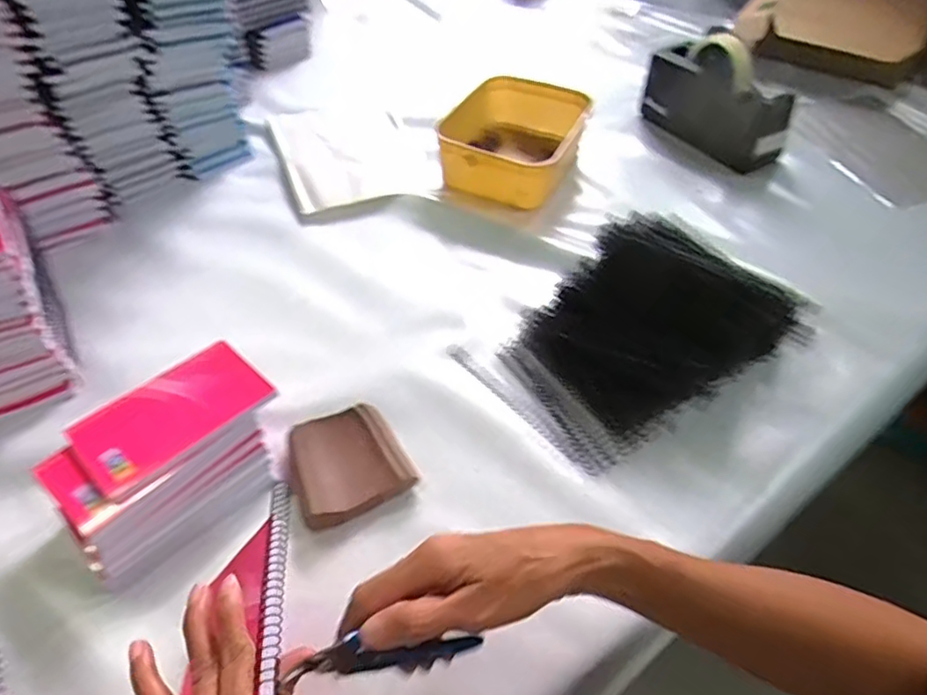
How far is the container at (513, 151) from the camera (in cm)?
77.3
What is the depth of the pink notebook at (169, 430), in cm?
45.3
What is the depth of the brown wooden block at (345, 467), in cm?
47.8
